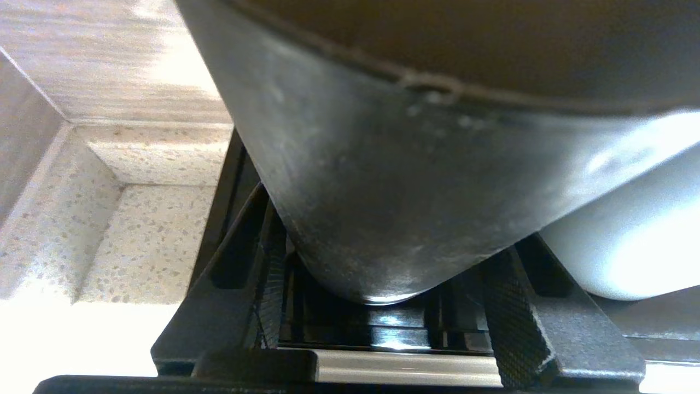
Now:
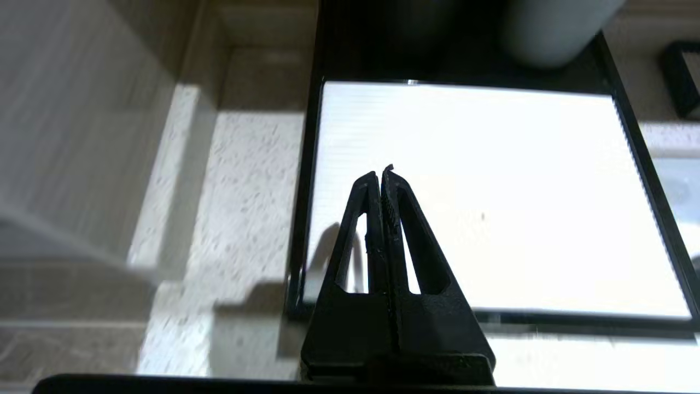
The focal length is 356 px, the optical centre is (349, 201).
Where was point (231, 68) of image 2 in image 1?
[113, 224]
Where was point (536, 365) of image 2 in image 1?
out of view
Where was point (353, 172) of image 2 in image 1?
out of view
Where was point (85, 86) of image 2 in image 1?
out of view
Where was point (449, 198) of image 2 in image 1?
out of view
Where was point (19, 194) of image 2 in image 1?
out of view
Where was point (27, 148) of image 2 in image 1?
out of view
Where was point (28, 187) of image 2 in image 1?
out of view
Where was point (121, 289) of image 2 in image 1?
out of view
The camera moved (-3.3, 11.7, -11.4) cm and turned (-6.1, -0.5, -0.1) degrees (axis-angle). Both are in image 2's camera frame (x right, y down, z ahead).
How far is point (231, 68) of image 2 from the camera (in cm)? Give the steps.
In image 1: (113, 224)
Lens distortion: small
Corrected for the turn = (113, 224) rotated by (6.1, 0.5, 0.1) degrees = (118, 186)
Shift in y = 186 - 68 = 118 px
Pixels from centre = 186 - 201 = -15 px
Depth = (focal length × move down - pixels from centre × move ahead) / shift = (356 × 11.7 - (-15) × (-11.4)) / 118 = (4165.2 - 171) / 118 = 3994.2 / 118 = 33.8 cm
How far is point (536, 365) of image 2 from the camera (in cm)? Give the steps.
In image 1: out of view, so can't triangulate
Estimated depth ≈ 22.4 cm
